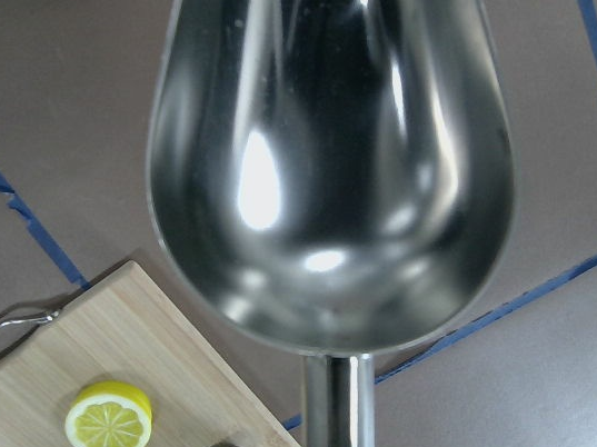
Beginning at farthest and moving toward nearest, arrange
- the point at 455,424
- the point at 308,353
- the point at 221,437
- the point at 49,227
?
the point at 455,424 > the point at 221,437 > the point at 49,227 > the point at 308,353

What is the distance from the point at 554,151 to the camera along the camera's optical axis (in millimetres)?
380

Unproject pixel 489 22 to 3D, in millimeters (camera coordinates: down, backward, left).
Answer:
(-132, -342, -126)

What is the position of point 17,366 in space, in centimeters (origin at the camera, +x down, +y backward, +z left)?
(10.0, -35.5, 19.7)

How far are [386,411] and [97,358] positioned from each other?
238 millimetres

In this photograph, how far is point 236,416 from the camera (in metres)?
0.396

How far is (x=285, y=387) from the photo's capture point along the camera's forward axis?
0.413 m

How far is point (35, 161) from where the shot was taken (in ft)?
1.083

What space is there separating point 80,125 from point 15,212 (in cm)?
7.5

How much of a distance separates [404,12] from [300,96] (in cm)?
3.6

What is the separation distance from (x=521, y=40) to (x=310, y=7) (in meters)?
0.285

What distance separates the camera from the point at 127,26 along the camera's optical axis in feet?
1.027

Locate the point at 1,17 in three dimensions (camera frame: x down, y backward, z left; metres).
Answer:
(-0.122, -0.302, 0.175)

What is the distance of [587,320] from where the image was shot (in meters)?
0.434

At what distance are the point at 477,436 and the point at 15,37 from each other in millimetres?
472

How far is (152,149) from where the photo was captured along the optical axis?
0.125 m

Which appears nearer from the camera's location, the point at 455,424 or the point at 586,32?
the point at 586,32

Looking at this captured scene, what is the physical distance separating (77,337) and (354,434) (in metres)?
0.306

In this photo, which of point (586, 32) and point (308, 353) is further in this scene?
point (586, 32)

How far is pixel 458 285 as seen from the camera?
4.61 inches

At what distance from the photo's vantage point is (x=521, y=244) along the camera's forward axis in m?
0.402

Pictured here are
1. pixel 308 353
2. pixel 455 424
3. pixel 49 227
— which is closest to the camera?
pixel 308 353

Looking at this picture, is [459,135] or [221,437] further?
[221,437]
